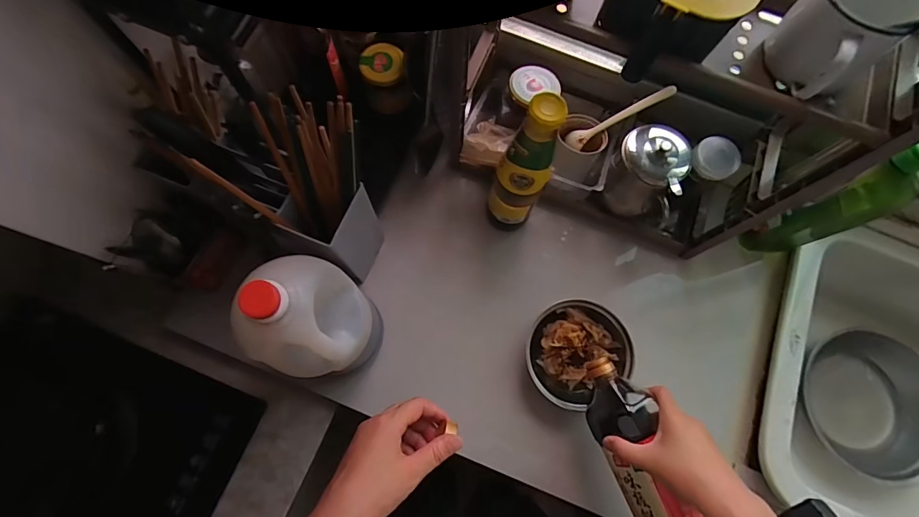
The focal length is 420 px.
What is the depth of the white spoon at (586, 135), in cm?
58.7
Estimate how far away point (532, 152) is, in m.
0.496
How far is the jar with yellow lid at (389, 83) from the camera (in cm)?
61.4
